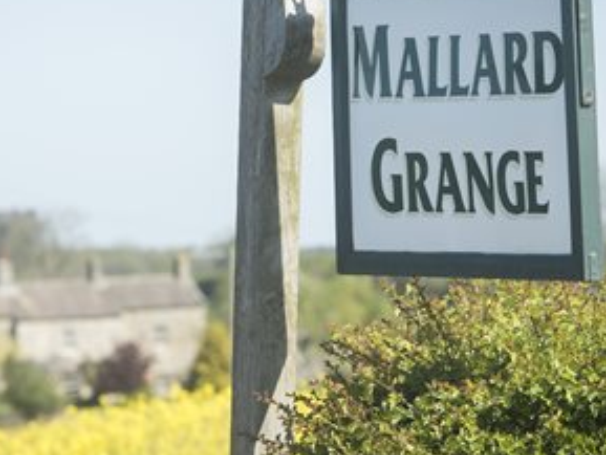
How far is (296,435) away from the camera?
1364 cm

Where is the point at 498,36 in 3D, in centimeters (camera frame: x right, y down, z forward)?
(70, -69, 1260)

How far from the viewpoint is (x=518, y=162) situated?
12518 millimetres

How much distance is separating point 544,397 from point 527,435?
0.27 m

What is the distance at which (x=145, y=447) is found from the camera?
94.5 feet

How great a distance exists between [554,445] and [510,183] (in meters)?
1.16

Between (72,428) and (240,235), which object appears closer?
(240,235)

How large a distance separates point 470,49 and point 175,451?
50.7ft

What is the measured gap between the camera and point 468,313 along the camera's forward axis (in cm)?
1381

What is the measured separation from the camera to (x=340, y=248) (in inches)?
523

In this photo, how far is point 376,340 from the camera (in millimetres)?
13809

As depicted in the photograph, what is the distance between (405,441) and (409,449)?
89 millimetres

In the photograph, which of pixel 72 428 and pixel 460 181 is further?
pixel 72 428

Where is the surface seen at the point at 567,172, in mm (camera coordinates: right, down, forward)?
(931, -192, 12312)

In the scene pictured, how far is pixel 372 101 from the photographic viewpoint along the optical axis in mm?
13079

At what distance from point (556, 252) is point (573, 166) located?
317 mm

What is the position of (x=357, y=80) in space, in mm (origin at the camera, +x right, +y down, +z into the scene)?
(206, -554, 13147)

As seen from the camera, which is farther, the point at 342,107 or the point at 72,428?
the point at 72,428

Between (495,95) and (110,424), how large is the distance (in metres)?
19.7

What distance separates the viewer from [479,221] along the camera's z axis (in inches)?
499

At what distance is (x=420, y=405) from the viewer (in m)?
12.5
